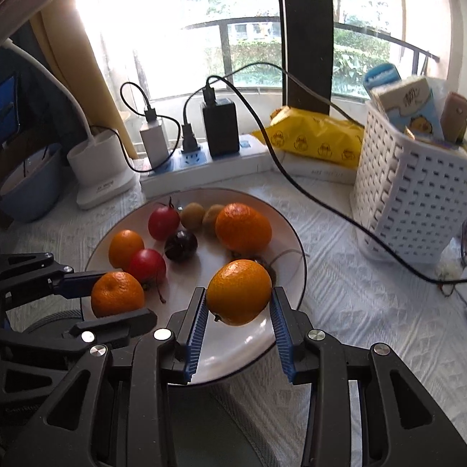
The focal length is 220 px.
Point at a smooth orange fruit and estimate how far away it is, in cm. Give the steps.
Location: (238, 292)
Edges: (218, 317), (260, 265)
Span in pixels = sqrt((260 - 218)^2 + (317 - 265)^2) = 67 px
Actual span ≈ 3.5 cm
Depth = focal length * actual span / span in pixels = 220 * 3.5 / 67 = 11.5 cm
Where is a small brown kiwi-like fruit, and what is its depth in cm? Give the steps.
Location: (192, 214)
Edges: (184, 207), (201, 225)
Span in pixels = sqrt((201 - 184)^2 + (225 - 207)^2) = 25 px
Actual span ≈ 2.3 cm
Depth = focal length * actual span / span in pixels = 220 * 2.3 / 25 = 20.2 cm
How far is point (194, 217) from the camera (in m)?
0.20
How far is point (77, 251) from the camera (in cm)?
21.3
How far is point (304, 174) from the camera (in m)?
0.25
